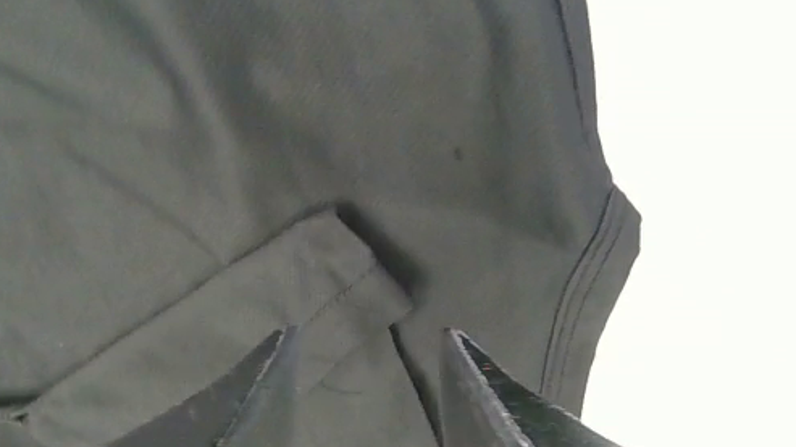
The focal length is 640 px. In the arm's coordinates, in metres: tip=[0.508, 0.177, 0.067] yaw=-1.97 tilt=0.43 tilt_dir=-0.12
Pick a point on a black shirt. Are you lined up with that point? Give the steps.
Black shirt: pixel (168, 83)
Spot straight below the gripper: (390, 251)
Gap right in the picture ~ -0.063 m
Gap up in the picture ~ 0.051 m
Picture right, in the arm's axes = (cos(yaw), sin(yaw)) = (cos(-1.97), sin(-1.97)) = (-0.389, -0.921)
Picture up, in the arm's axes = (-sin(yaw), cos(yaw)) = (0.921, -0.389)
Move = gap right * picture right + gap up * picture up = -0.063 * (-0.389, -0.921) + 0.051 * (0.921, -0.389) = (0.071, 0.038) m
New position = tip + move = (0.508, 0.177) + (0.071, 0.038) = (0.579, 0.215) m
Distance to move = sqrt(0.071**2 + 0.038**2) = 0.081 m
Lined up (within 0.02 m)? 0.081 >= 0.02, so no
